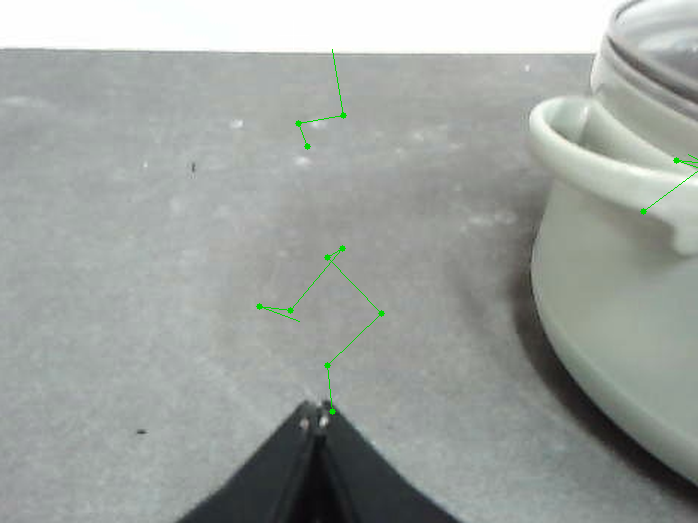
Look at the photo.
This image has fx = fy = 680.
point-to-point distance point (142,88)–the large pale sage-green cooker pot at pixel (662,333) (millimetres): 504
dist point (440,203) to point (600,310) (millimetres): 204
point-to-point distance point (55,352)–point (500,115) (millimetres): 422
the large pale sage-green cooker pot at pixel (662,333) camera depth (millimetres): 228
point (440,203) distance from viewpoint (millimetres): 447
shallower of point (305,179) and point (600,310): point (600,310)
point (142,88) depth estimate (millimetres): 602
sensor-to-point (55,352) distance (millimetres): 298
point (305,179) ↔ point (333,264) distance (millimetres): 110
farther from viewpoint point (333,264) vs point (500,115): point (500,115)
